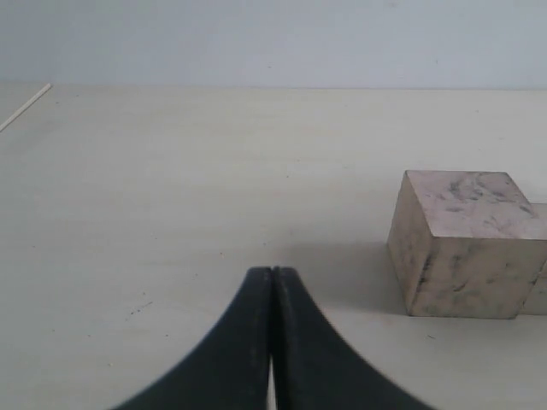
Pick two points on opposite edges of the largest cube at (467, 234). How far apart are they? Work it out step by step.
True span ≈ 10.5 cm
Edge pixels: (466, 317), (468, 172)
Span in the image = √((468 - 466)² + (317 - 172)²) = 145 px
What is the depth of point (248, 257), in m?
0.362
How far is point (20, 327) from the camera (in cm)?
31.1
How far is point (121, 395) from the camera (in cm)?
26.8
